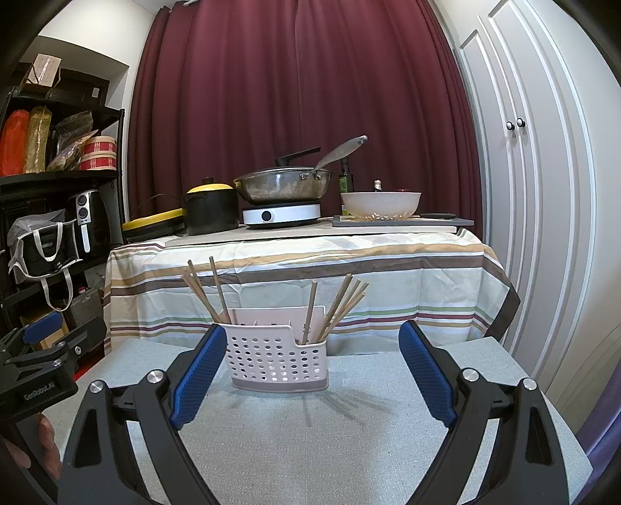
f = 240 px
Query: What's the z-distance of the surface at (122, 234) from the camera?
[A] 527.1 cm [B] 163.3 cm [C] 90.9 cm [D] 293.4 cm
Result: [C]
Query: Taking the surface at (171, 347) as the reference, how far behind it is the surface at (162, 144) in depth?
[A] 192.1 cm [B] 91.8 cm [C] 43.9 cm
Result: [C]
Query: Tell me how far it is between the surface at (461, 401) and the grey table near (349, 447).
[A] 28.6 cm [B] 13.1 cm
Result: [A]
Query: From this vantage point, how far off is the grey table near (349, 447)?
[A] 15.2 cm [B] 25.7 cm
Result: [B]
